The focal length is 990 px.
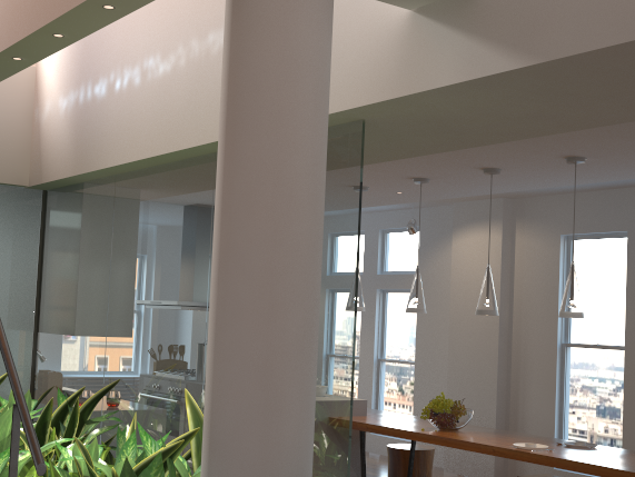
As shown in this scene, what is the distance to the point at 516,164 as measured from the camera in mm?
6411

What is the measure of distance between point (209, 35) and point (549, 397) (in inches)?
217

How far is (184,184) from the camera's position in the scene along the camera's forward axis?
519 centimetres

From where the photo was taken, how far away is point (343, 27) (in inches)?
152

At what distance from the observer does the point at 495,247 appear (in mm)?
9493

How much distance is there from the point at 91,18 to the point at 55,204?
104 inches

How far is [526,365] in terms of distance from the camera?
9.20m

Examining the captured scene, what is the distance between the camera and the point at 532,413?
910 cm

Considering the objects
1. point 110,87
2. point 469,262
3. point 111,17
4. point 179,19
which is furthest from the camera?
point 469,262

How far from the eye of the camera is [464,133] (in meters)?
4.17

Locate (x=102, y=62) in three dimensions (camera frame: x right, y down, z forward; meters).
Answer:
(-1.26, -1.03, 5.84)

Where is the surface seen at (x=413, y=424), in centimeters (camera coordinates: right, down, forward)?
(72, 140, 738)

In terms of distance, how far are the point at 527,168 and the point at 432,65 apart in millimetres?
3308

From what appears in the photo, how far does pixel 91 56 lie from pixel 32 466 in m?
2.74

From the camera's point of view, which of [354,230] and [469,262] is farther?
[469,262]

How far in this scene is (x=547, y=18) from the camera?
3.00 m

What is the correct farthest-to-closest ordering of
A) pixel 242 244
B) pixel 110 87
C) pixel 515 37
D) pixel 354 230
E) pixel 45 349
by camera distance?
1. pixel 45 349
2. pixel 110 87
3. pixel 354 230
4. pixel 515 37
5. pixel 242 244

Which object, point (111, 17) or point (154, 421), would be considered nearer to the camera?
point (111, 17)

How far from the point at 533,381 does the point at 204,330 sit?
16.5ft

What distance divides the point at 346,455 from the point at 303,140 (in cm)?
153

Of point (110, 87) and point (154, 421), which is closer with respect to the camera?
point (154, 421)

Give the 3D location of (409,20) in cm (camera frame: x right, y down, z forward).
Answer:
(33, -78, 354)

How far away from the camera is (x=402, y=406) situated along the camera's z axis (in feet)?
35.2
